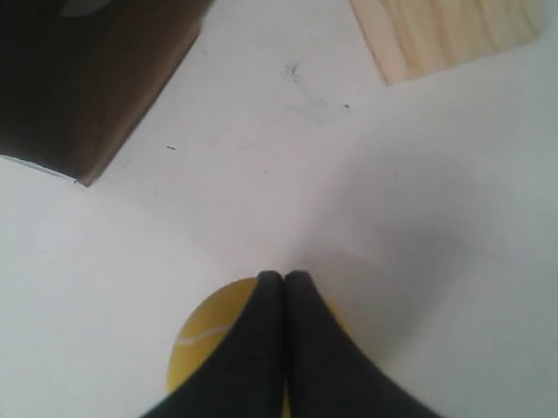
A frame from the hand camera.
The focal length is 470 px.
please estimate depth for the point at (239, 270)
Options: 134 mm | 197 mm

197 mm

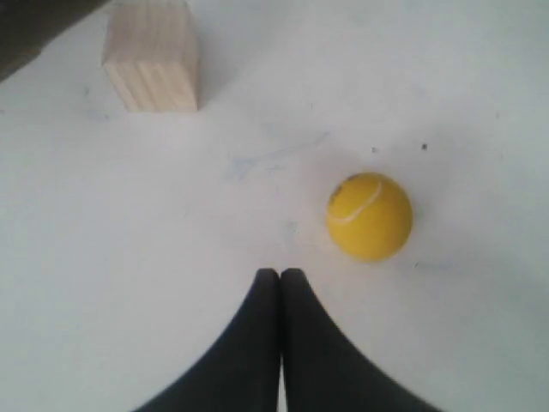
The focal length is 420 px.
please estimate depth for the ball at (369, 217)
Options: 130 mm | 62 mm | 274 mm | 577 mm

274 mm

